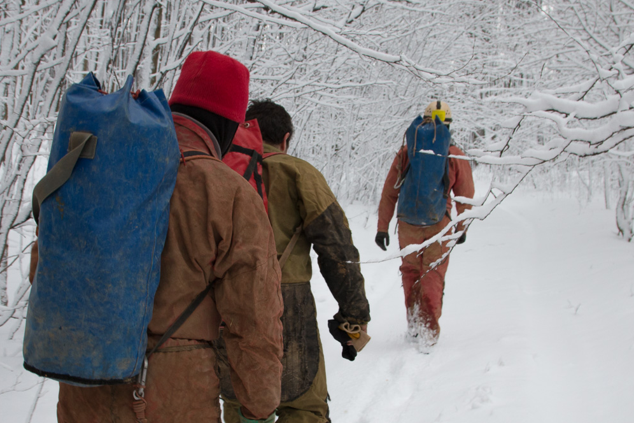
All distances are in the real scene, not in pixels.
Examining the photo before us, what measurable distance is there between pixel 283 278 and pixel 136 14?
8.29 ft

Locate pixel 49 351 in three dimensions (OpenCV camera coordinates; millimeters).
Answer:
(-648, 340, 1404)

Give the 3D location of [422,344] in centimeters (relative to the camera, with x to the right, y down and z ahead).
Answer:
(82, 108, 492)

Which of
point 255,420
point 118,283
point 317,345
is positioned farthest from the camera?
point 317,345

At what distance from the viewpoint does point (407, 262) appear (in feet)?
16.3

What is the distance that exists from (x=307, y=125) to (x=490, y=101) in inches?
304

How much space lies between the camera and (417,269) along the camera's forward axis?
5.02 meters

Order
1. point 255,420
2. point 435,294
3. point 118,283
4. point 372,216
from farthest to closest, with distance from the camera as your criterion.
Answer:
1. point 372,216
2. point 435,294
3. point 255,420
4. point 118,283

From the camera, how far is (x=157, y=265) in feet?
4.87

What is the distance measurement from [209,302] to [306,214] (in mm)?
1057

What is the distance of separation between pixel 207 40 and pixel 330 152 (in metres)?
6.73

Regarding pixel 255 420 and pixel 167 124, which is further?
pixel 255 420

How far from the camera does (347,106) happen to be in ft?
33.8

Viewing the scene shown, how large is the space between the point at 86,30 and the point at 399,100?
8103 millimetres

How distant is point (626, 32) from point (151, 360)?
7.47 m

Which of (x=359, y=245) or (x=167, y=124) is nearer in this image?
(x=167, y=124)

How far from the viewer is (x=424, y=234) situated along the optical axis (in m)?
4.94

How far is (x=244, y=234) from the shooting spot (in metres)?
1.59

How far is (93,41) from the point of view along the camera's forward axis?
4041mm

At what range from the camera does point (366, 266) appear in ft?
29.2

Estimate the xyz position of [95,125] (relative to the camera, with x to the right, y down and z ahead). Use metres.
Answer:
(-0.52, -0.20, 1.40)

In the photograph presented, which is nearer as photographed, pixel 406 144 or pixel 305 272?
pixel 305 272

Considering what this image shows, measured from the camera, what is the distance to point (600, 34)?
792cm
